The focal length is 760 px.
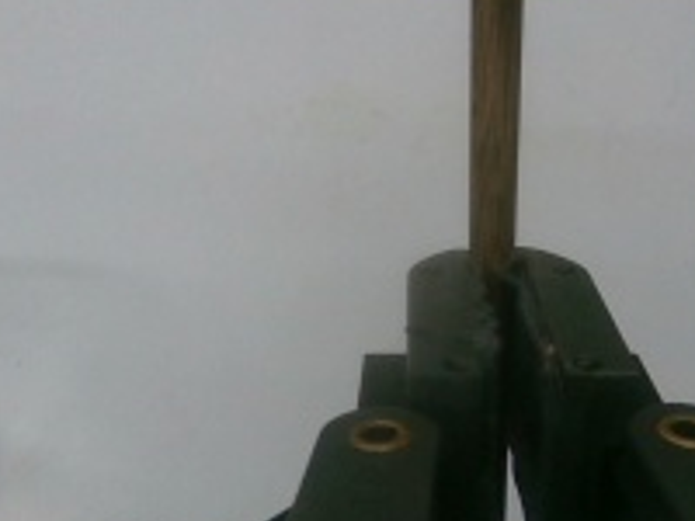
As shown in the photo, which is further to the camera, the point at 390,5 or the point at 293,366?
the point at 390,5

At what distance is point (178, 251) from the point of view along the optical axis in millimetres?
286

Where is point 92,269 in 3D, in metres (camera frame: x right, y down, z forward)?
(-0.093, 0.003, 0.288)

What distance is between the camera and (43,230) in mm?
299

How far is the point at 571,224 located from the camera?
0.270 metres

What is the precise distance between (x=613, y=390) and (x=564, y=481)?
1.1cm

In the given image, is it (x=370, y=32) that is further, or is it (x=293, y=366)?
(x=370, y=32)

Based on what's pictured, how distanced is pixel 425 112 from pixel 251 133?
0.070m

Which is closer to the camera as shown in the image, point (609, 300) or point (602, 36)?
point (609, 300)

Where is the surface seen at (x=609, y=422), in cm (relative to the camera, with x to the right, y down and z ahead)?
(2.6, 1.6, 7.2)

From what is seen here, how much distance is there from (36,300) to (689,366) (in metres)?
0.230

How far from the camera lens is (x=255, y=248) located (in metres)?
0.283

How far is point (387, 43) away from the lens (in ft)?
1.052

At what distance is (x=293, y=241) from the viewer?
282 mm

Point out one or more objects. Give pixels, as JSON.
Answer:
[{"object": "thin brown wooden chopstick", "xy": [491, 67]}]

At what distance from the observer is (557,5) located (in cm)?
31.9

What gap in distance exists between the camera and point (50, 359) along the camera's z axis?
0.272m

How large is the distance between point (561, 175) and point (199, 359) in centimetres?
14.8
